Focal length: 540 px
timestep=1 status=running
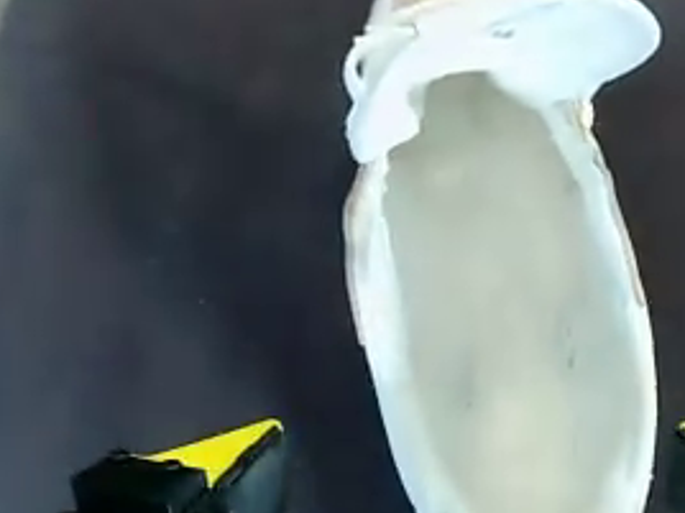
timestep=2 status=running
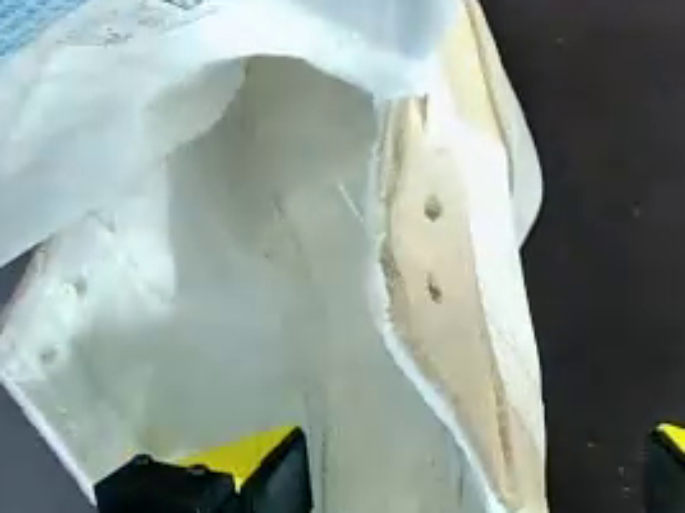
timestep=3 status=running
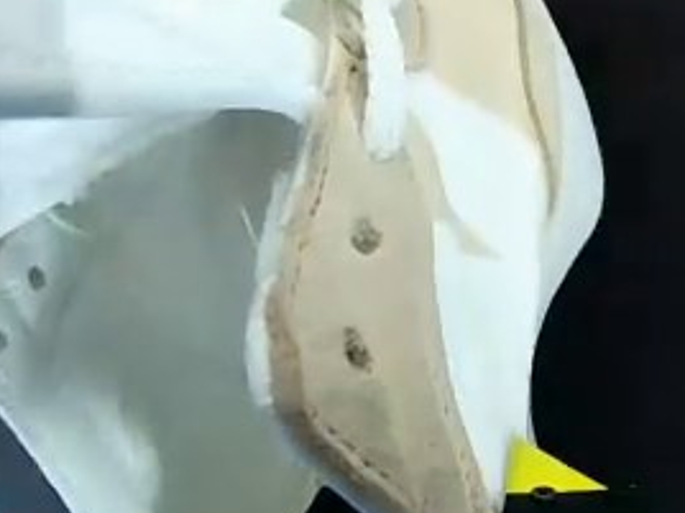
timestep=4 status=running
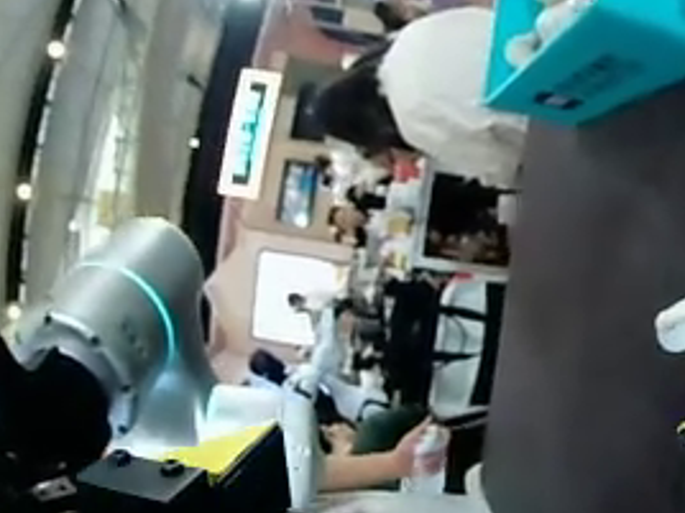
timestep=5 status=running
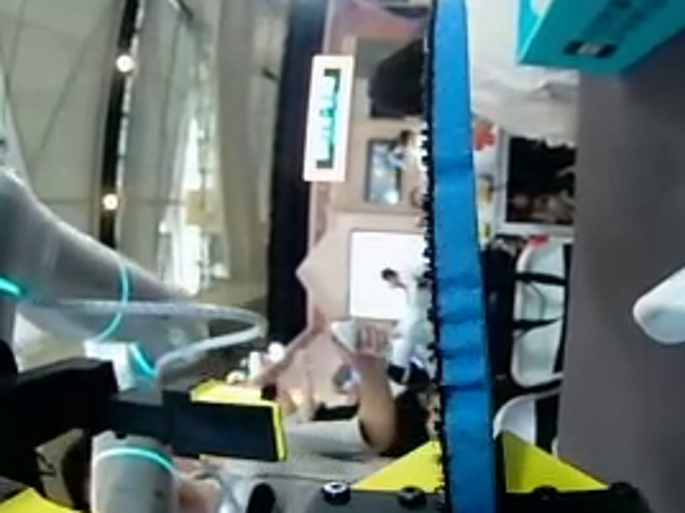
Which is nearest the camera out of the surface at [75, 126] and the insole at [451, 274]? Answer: Going with the insole at [451, 274].
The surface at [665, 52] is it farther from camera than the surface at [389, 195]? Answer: no
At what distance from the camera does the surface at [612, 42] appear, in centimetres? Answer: Roughly 48.3 cm.
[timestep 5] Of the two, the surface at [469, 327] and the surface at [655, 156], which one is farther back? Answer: The surface at [655, 156] is further away.
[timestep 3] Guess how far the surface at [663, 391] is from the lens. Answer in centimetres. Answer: Roughly 14.9 cm.
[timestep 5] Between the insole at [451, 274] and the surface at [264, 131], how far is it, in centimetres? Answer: About 732.6 cm apart.
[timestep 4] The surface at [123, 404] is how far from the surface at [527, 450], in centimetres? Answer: roughly 63.4 cm
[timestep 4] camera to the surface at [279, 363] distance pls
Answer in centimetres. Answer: I'd say 348.9 cm.
